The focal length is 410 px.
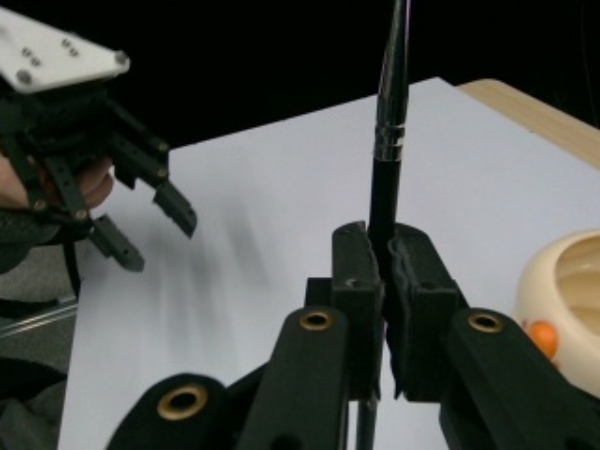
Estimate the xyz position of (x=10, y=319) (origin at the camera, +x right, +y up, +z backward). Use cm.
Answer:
(-85.6, -28.2, -128.3)

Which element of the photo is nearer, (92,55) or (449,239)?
(92,55)

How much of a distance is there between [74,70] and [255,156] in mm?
266

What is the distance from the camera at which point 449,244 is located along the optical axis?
1.108 ft

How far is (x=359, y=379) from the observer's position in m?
0.080

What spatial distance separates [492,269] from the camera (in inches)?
12.16

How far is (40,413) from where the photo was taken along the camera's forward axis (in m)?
0.395

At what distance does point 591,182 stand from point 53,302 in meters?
1.397

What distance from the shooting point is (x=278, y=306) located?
32.6 cm

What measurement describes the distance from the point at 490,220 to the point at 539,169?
9.6 cm

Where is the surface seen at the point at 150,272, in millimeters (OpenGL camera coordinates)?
(-135, -44, -386)

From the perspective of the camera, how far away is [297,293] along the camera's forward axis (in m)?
0.332

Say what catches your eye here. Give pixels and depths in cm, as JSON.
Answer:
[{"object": "slim black pen", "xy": [387, 160], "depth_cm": 9.0}]

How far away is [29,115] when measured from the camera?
10.64 inches

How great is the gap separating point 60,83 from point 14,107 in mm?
45

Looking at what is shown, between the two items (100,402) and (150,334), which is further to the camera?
(150,334)

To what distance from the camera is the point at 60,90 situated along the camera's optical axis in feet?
0.893

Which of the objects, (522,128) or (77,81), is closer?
(77,81)
